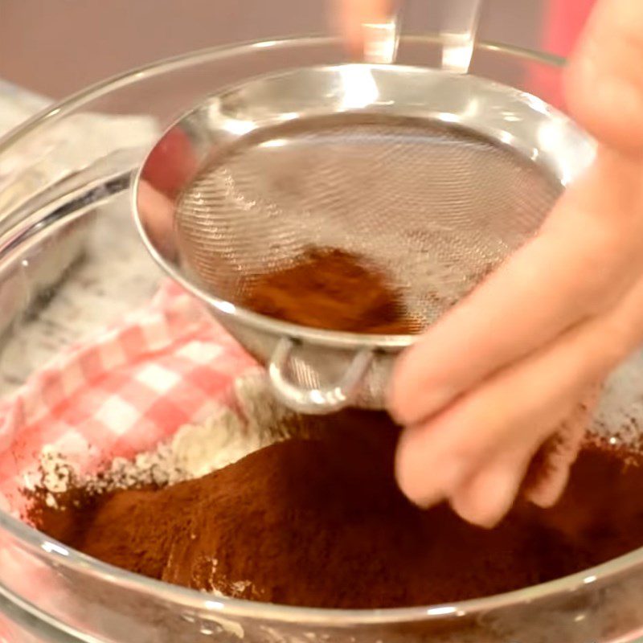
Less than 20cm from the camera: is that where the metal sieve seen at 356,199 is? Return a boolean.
False
